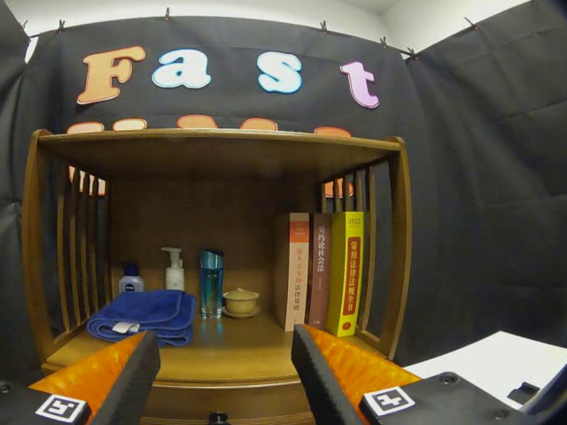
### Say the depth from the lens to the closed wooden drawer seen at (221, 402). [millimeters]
Roughly 376 millimeters.

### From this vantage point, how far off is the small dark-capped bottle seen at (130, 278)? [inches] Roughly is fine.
Roughly 25 inches.

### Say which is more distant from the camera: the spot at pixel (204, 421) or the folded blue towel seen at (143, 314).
The folded blue towel seen at (143, 314).

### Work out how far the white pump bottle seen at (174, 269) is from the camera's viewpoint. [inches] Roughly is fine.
Roughly 26 inches.

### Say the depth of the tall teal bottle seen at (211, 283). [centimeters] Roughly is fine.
Roughly 67 centimeters.

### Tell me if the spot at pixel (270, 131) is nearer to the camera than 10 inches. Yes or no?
No.

